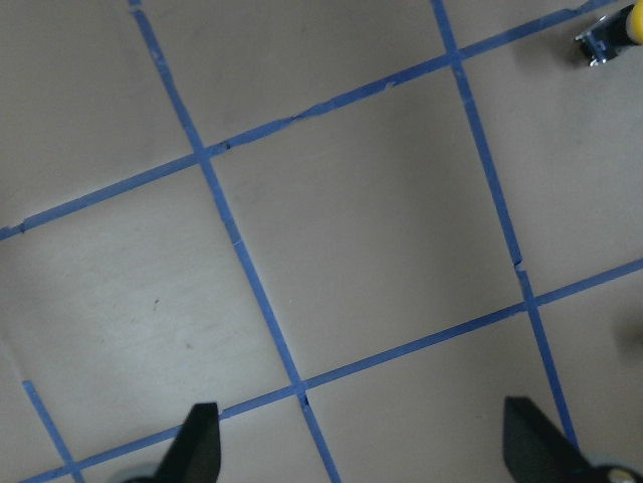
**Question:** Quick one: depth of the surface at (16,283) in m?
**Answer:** Roughly 0.439 m

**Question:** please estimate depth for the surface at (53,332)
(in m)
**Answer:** Roughly 0.448 m

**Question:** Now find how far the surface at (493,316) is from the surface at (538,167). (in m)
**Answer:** Roughly 0.146 m

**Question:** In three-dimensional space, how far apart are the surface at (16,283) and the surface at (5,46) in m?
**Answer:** Roughly 0.211 m

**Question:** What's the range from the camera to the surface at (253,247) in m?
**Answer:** Roughly 0.436 m

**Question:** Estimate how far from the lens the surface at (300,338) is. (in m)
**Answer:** Roughly 0.453 m

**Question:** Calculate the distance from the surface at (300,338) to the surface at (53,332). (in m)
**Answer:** Roughly 0.238 m

